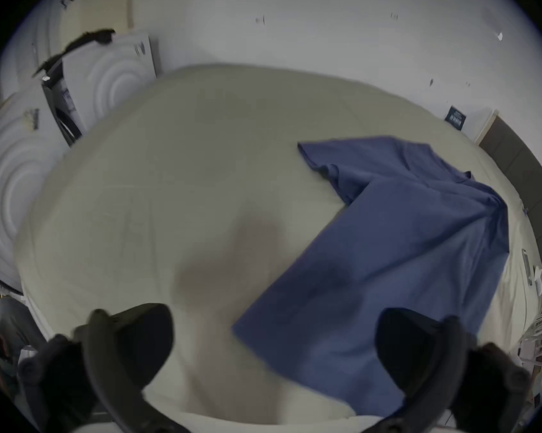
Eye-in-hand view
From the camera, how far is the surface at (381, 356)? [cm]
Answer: That's 5.8 cm.
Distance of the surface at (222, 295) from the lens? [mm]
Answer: That's 146 mm.
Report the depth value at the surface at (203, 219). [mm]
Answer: That's 188 mm.
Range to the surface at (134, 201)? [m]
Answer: It's about 0.199 m away.
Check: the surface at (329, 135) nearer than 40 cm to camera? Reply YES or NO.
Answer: YES
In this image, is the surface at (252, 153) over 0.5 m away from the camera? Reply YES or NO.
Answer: NO
